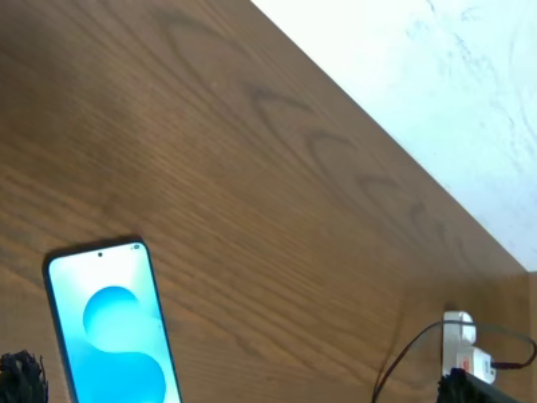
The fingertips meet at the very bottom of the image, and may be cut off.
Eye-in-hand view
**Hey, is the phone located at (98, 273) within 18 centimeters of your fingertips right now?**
No.

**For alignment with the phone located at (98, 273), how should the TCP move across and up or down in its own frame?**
9.6 centimeters to the left, 7.7 centimeters down.

